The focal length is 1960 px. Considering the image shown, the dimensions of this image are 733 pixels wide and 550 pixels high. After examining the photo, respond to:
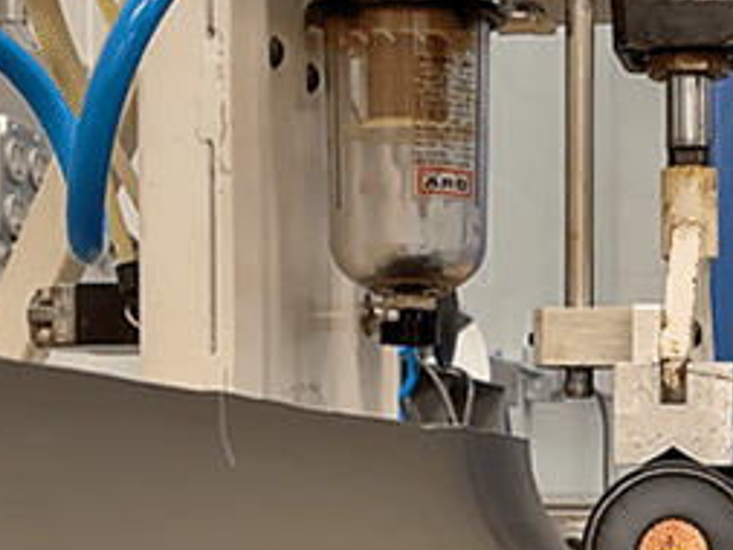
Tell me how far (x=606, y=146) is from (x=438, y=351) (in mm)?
3095

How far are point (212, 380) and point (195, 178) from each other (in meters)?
0.09

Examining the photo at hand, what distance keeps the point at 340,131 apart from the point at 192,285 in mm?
147

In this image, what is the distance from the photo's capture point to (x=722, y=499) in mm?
855

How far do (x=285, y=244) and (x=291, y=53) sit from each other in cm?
9

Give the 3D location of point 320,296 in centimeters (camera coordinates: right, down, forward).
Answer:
(-2, 1, 99)

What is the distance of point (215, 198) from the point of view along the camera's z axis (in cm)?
87

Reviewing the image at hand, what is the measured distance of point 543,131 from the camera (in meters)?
3.84

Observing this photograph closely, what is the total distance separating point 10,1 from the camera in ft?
6.04

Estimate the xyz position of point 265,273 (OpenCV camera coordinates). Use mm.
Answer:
(-46, -1, 909)

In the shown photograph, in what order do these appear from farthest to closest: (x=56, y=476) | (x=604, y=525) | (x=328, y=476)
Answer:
1. (x=604, y=525)
2. (x=328, y=476)
3. (x=56, y=476)

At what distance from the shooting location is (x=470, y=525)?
2.90 ft

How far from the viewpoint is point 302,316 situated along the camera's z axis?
3.17 ft

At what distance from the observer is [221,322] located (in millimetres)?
878

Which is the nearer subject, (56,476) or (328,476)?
(56,476)

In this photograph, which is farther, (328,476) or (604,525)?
(604,525)

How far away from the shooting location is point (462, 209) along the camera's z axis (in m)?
0.96

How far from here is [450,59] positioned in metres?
0.94

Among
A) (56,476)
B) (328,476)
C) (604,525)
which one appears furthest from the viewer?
(604,525)

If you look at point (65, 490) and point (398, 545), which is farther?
point (398, 545)

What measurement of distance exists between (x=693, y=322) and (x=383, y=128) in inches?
7.1

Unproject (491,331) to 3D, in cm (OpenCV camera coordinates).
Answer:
(22, 10, 339)
